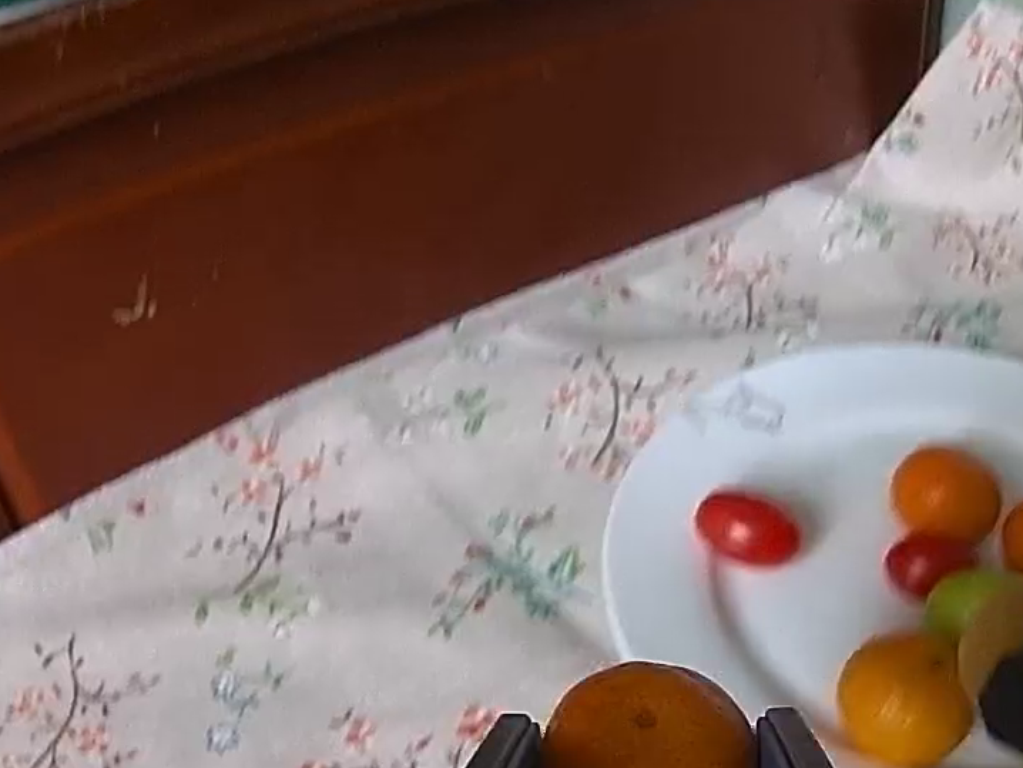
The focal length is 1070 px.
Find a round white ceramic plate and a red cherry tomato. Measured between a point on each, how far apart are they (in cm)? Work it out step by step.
Round white ceramic plate: at (815, 432), depth ≈ 34.8 cm
Red cherry tomato: at (744, 529), depth ≈ 30.0 cm
Difference in the image plane ≈ 4.1 cm
Depth difference = 34.8 − 30.0 = 4.8 cm
Distance = √(difference in the image plane² + depth difference²) = √(4.1² + 4.8²) = 6.3 cm
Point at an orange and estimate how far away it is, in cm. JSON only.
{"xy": [650, 760], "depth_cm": 14.3}
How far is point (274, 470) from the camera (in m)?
0.338
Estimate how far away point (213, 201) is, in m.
0.295
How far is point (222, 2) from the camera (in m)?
0.248
